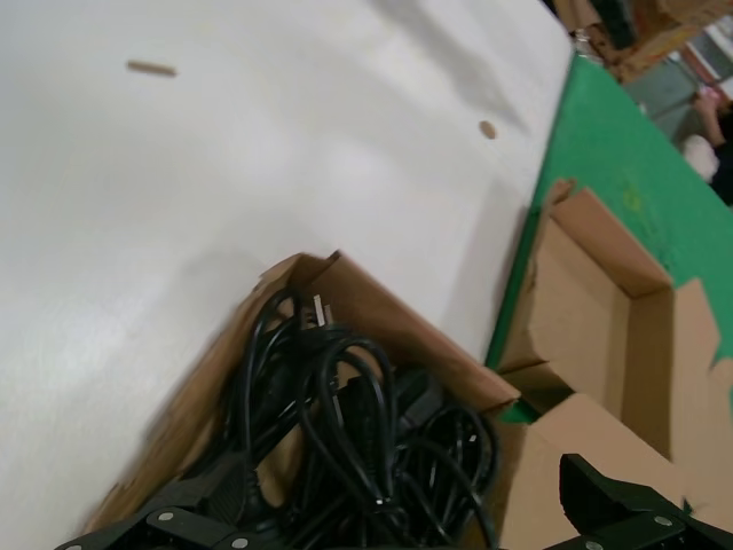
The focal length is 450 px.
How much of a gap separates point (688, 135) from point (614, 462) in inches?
98.21

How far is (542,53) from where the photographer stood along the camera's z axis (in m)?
0.720

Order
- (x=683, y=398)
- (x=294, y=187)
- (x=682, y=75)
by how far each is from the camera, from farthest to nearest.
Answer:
1. (x=682, y=75)
2. (x=683, y=398)
3. (x=294, y=187)

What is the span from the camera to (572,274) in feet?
1.690

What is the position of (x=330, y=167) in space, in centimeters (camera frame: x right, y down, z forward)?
(-3.3, -9.5, 38.7)

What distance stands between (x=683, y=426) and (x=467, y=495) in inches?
13.01

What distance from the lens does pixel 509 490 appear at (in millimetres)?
299

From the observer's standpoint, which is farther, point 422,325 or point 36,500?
point 422,325

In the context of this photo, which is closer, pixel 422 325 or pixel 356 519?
pixel 356 519

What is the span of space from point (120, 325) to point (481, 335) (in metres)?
0.291

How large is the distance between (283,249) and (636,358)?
421mm

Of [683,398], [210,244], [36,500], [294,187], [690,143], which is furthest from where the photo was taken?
[690,143]

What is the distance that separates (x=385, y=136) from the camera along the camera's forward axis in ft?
1.442

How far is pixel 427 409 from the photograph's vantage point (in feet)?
0.975

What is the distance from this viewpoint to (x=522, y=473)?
309 mm

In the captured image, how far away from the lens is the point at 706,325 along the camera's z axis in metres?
0.577

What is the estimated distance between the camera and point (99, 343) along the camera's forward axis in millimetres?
246

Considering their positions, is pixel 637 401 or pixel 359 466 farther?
pixel 637 401

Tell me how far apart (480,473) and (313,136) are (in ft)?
0.961

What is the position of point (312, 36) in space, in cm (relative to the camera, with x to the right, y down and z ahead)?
(-5.6, -23.6, 43.5)

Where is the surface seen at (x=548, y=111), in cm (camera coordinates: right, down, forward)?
(26.2, -24.3, 65.2)

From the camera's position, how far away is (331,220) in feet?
1.202

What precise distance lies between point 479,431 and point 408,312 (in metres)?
0.090
